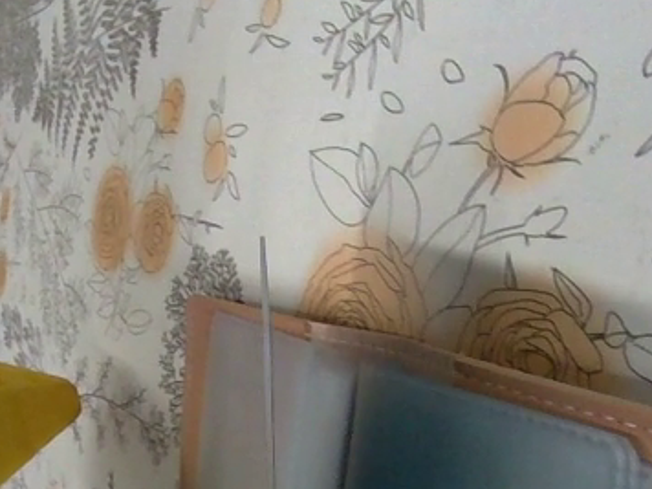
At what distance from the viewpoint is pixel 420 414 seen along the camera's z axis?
117mm

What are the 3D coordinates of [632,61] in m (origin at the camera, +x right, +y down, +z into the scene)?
(0.042, -0.025, 0.106)

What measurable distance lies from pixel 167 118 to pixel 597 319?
6.39 inches

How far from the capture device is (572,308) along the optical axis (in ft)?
0.355

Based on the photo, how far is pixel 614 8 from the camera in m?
0.109

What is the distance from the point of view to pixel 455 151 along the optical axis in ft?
0.429

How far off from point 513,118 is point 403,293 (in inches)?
1.45

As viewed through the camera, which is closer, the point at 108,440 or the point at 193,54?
the point at 193,54

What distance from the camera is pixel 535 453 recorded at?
10.0cm

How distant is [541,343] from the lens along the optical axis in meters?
0.112

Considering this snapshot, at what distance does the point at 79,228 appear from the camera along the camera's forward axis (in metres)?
0.291

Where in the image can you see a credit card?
[268, 391]

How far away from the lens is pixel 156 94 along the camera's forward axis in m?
0.240

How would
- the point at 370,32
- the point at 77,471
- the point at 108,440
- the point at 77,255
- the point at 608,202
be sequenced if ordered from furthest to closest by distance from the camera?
the point at 77,255
the point at 77,471
the point at 108,440
the point at 370,32
the point at 608,202

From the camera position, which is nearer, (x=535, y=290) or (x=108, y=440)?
(x=535, y=290)

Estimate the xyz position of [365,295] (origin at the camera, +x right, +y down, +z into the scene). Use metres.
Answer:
(0.008, 0.011, 0.145)

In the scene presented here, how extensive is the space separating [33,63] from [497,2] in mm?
311

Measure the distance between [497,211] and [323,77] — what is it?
6.1 centimetres
